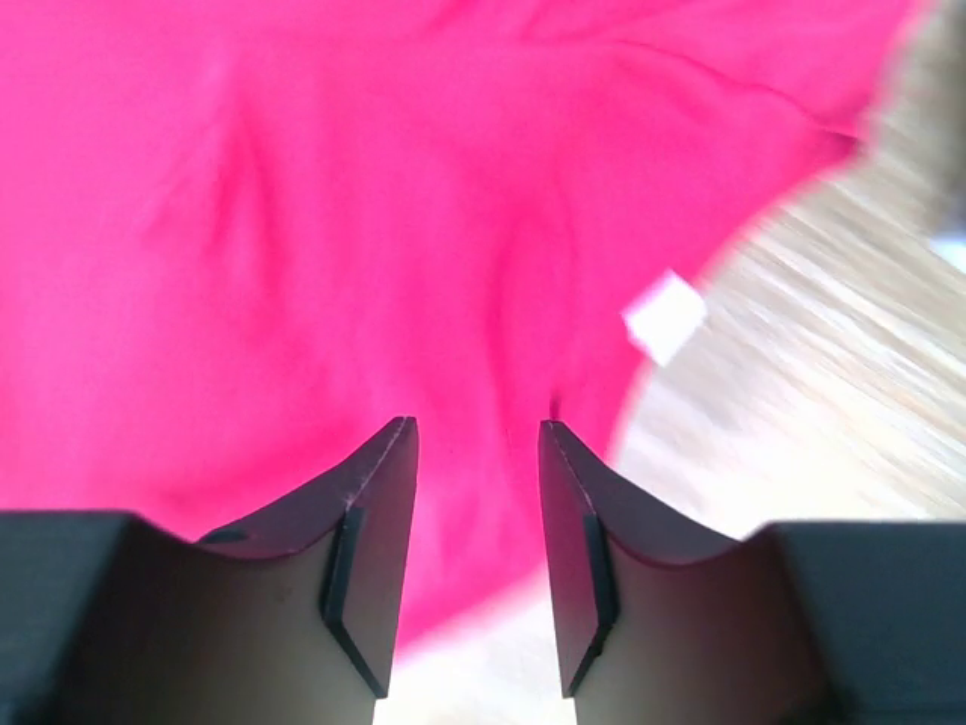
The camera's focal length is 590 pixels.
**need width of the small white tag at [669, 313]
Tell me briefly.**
Best guess: 3.2 cm.

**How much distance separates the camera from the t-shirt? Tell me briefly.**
22.1 cm from the camera.

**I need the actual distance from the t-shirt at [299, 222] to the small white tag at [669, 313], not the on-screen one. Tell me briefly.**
15.0 cm or so.

